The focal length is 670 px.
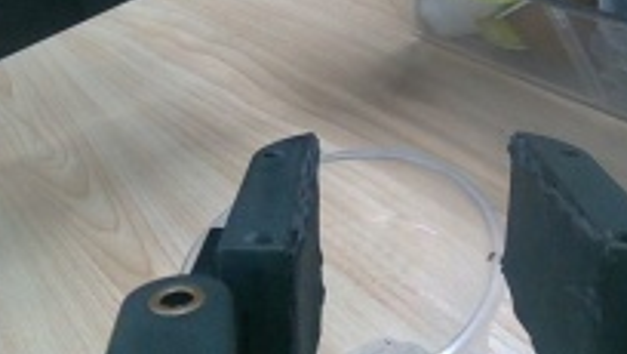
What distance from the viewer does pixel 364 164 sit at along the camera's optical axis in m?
0.172

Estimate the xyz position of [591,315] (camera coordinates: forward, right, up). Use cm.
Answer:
(7.5, 3.2, -1.6)

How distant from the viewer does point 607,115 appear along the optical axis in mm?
301

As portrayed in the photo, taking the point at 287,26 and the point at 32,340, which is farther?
the point at 287,26

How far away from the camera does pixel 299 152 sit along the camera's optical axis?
102 mm

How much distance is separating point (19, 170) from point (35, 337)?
0.431 feet

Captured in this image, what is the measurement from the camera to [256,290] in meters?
0.076

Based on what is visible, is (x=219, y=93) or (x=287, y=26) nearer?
(x=219, y=93)

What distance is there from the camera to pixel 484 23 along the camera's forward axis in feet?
0.999

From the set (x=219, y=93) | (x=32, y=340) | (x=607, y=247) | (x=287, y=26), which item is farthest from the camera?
(x=287, y=26)

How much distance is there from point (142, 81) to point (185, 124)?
0.072 meters

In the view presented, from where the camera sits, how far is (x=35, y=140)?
1.325 feet

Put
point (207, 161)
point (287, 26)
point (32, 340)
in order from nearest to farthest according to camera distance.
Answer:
point (32, 340) → point (207, 161) → point (287, 26)

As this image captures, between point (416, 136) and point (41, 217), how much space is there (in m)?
0.190

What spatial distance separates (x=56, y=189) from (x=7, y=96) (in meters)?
0.134

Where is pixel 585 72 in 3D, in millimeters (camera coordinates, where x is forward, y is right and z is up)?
(278, 117, 45)

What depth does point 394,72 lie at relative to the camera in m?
0.370

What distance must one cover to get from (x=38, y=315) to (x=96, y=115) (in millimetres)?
154

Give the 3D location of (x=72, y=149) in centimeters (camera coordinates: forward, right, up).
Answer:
(38.6, -13.5, 1.6)

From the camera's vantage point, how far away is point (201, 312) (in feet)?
0.229

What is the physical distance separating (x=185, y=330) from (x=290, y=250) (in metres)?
0.015

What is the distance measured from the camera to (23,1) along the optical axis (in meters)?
1.129
